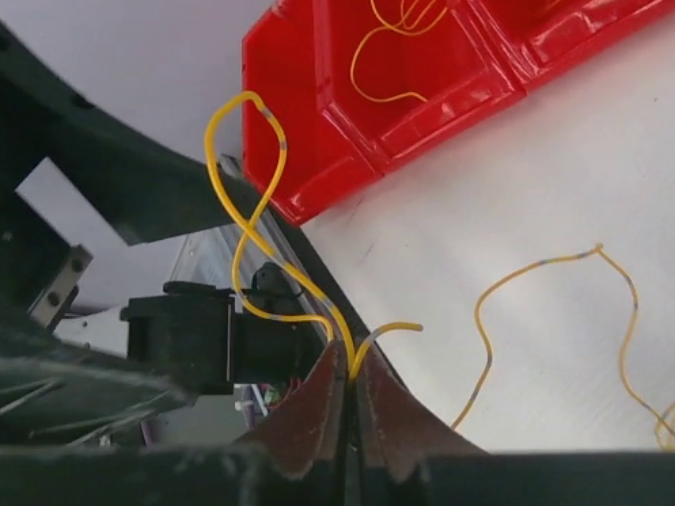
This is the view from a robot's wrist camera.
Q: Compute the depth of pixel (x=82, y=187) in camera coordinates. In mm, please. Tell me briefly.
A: The distance between the lens and pixel (x=82, y=187) is 229 millimetres.
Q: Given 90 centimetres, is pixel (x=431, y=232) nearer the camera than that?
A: Yes
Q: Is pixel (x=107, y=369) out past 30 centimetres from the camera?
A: No
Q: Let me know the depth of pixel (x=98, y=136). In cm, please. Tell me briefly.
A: From the viewpoint of this photo, pixel (x=98, y=136) is 20.9 centimetres away.
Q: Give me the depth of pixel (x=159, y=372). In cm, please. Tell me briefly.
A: The range from the camera to pixel (x=159, y=372) is 14.8 centimetres.
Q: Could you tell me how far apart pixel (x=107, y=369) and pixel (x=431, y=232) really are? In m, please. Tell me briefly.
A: Measured in 3D, the distance from pixel (x=107, y=369) to pixel (x=431, y=232) is 0.276 metres.
